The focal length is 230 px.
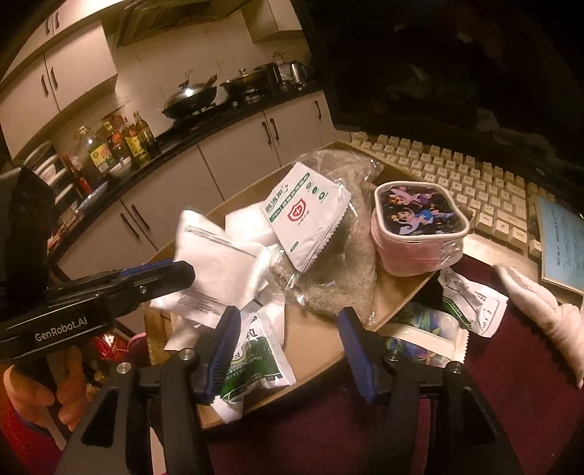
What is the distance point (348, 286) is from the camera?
162 millimetres

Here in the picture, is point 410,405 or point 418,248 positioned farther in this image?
point 418,248

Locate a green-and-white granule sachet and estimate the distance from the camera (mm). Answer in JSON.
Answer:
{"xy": [254, 361], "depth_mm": 140}

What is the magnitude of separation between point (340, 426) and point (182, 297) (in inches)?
5.86

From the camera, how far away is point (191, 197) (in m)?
0.883

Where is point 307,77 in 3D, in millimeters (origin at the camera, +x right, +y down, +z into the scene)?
(152, -1427, 1427)

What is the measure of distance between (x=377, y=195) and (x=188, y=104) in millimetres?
1125

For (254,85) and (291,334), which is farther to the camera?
(254,85)

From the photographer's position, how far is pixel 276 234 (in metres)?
0.203

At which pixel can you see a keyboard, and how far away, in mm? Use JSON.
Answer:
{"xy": [460, 175], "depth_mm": 215}

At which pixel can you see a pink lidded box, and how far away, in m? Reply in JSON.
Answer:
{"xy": [416, 234], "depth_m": 0.132}

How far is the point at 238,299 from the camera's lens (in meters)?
0.161

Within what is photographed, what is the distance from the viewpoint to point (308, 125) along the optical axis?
1.193 metres

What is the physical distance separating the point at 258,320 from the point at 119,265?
0.879 meters

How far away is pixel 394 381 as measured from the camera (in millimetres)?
62

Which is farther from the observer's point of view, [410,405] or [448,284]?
[448,284]

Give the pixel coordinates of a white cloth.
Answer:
(540, 303)

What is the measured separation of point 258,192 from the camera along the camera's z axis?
10.56 inches

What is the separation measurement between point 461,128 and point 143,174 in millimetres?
940

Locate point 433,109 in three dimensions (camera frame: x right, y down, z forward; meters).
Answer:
(0.199, -0.196, 0.214)

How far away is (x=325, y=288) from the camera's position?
0.548 ft
